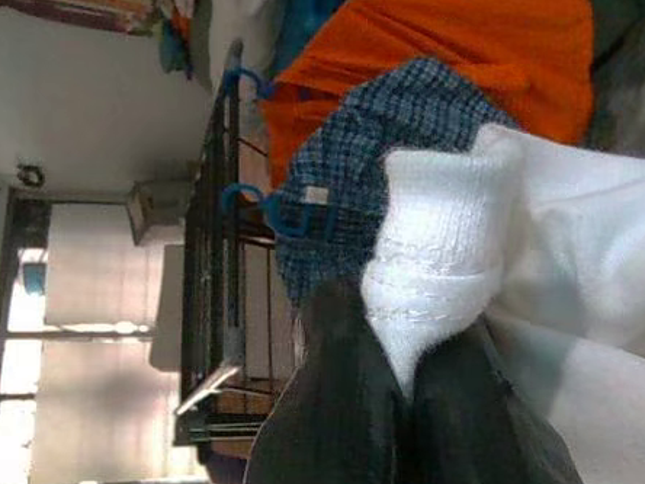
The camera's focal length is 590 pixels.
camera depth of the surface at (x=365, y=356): 0.066 m
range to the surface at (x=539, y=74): 0.951 m
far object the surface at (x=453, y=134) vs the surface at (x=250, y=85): the surface at (x=250, y=85)
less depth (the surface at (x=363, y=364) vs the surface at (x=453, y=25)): the surface at (x=363, y=364)
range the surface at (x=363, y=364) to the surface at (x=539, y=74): 0.993 m
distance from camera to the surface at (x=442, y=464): 0.060 m
